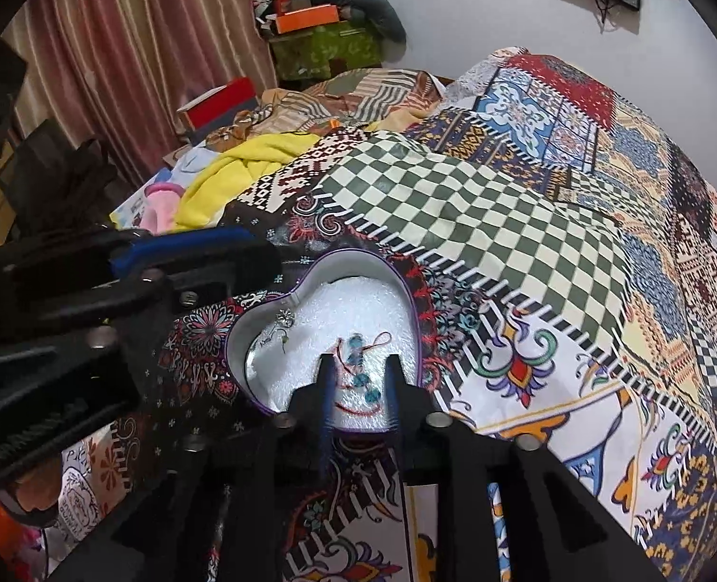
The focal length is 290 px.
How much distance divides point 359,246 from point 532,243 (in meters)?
0.116

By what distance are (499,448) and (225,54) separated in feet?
5.884

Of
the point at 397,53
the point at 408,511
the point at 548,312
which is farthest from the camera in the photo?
the point at 397,53

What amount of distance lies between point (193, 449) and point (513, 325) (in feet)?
0.504

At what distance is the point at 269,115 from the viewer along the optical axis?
69.0cm

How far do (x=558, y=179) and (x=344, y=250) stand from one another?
32.8 cm

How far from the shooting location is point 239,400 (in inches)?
5.83

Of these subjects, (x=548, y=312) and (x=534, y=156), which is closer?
(x=548, y=312)

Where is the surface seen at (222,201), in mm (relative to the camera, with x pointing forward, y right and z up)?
(333, -172, 114)

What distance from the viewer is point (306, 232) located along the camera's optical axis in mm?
198

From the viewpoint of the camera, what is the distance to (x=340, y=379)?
0.135 m

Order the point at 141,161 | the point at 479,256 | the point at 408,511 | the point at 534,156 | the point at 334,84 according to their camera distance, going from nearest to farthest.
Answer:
the point at 408,511, the point at 479,256, the point at 534,156, the point at 334,84, the point at 141,161

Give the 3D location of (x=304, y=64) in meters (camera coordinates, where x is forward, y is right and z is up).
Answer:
(1.118, -0.264, 1.121)

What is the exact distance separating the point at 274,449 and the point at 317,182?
223mm

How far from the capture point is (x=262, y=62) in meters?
1.180

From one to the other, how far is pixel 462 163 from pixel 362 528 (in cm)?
26.2

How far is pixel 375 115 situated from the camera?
70.8 centimetres

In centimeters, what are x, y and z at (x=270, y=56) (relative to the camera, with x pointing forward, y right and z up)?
(117.0, -47.1, 127.6)

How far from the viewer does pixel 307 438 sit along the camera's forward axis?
0.071 meters

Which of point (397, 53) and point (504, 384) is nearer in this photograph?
point (504, 384)

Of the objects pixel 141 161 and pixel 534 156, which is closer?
pixel 534 156

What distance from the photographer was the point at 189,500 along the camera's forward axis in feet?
0.141

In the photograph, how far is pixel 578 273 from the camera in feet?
0.486
